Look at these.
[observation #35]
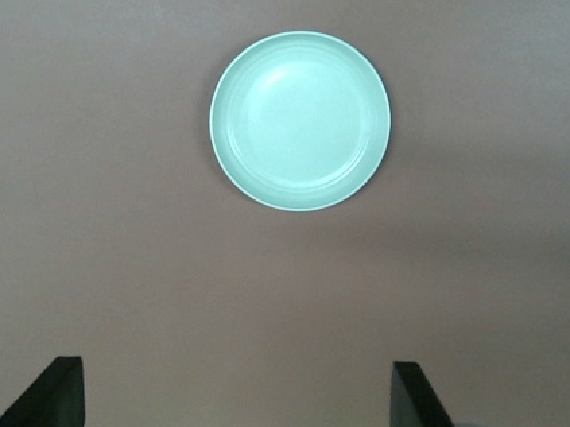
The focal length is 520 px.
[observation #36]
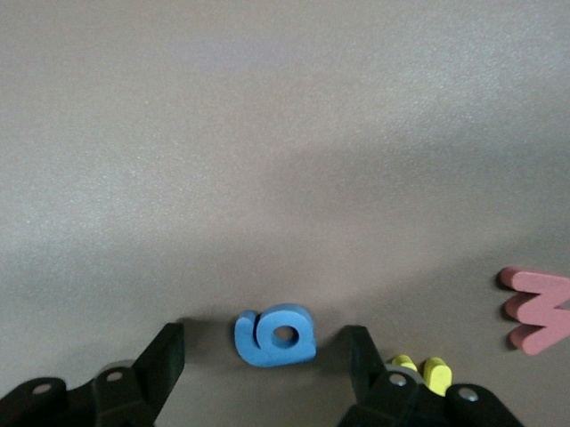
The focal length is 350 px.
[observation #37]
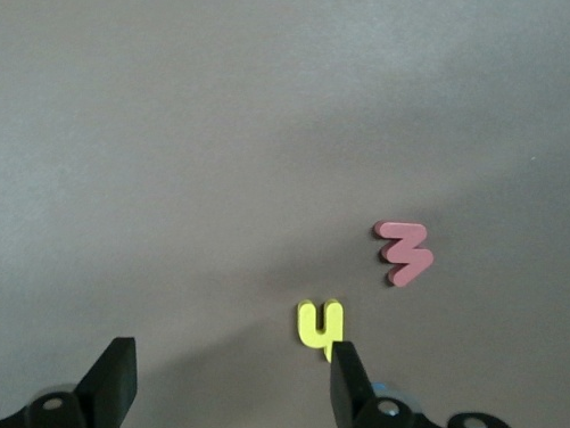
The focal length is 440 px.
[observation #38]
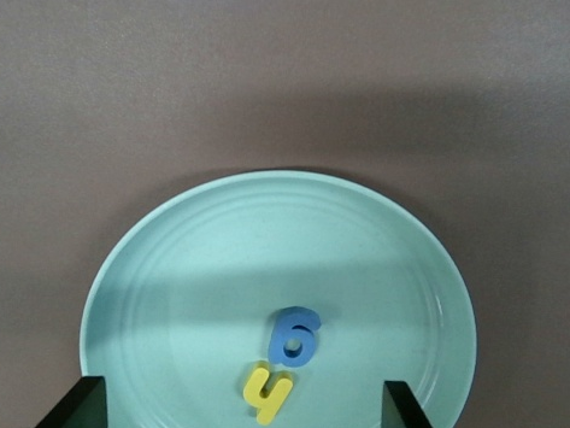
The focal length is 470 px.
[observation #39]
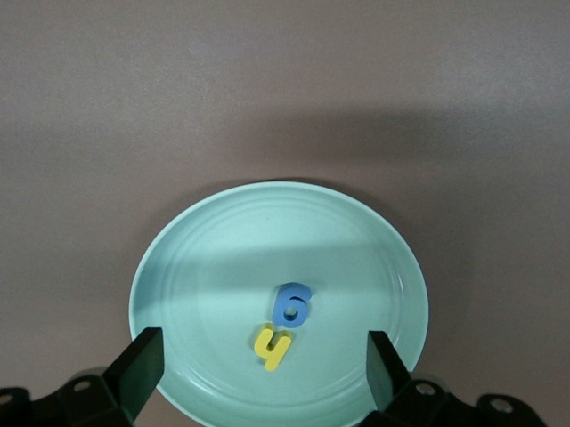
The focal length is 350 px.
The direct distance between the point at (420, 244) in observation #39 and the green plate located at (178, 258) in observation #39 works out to 169 millimetres.
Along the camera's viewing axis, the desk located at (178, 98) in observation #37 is 218 millimetres out.
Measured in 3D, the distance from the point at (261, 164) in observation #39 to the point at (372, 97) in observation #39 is 82 millimetres.
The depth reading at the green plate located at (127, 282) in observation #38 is 236 millimetres.
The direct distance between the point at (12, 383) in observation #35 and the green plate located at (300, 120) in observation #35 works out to 520 millimetres.
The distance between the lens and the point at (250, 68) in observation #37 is 220 millimetres.
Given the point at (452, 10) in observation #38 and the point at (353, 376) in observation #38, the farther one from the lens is the point at (353, 376) in observation #38.
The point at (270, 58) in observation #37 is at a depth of 221 millimetres.
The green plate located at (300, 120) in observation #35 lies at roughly 595 millimetres from the camera.
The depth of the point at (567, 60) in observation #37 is 239 millimetres.
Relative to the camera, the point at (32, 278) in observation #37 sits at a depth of 221 millimetres.
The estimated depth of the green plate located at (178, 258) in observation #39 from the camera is 236 millimetres.
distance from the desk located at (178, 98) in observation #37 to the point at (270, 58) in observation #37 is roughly 51 millimetres
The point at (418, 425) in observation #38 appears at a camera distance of 120 millimetres.
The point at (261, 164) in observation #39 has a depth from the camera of 227 millimetres.
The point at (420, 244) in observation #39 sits 244 millimetres from the camera.
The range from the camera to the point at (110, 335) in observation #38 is 241 millimetres.
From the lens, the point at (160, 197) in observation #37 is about 223 millimetres away.
